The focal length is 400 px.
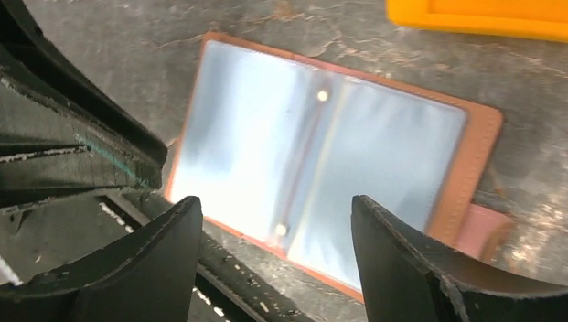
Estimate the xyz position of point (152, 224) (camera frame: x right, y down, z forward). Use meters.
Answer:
(-0.038, 0.018, 0.112)

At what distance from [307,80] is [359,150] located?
0.043 m

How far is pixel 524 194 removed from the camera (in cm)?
16.2

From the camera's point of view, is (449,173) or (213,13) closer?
(449,173)

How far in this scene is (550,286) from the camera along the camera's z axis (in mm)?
64

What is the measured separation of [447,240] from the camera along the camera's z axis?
0.174 m

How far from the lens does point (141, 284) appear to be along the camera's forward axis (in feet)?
0.277

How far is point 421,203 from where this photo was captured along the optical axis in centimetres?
17.7

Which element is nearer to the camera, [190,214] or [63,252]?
[190,214]

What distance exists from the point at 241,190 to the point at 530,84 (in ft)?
0.470

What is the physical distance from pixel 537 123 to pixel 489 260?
0.060m

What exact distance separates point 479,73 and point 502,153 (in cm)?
3.5

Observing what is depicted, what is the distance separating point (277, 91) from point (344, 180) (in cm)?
5.6

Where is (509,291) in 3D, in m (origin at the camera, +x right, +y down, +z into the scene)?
(0.035, 0.020, 0.061)

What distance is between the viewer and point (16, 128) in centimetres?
15.8

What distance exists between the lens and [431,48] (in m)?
0.175

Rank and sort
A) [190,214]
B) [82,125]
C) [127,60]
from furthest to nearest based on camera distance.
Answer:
[127,60] > [82,125] > [190,214]

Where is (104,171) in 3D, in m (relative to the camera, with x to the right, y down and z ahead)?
(-0.080, 0.005, 0.174)

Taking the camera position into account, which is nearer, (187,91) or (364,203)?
(364,203)

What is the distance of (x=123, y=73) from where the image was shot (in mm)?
266

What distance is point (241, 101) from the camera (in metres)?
0.209

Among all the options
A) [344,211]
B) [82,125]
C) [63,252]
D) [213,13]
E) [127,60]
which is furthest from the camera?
[63,252]

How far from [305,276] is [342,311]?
2.6cm
